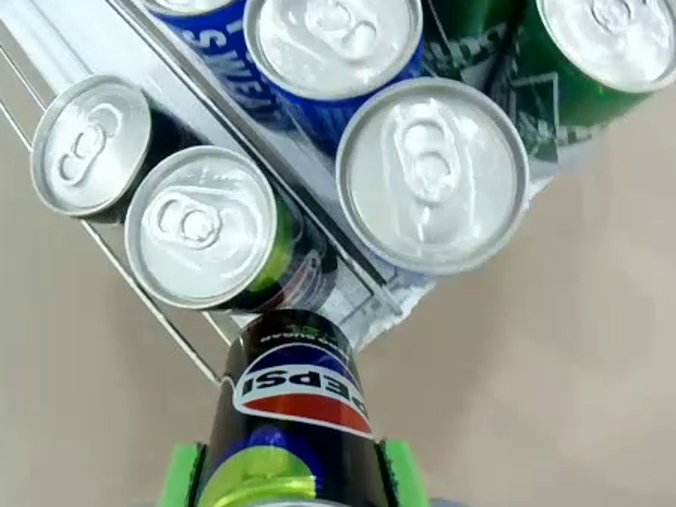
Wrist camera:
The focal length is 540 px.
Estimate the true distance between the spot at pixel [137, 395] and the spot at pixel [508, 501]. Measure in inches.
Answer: 8.9 in
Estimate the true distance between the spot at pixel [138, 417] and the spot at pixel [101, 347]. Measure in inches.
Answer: 1.9 in
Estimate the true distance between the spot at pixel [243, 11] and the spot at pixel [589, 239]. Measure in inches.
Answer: 8.4 in
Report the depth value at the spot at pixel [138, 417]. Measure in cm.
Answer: 29.6 cm
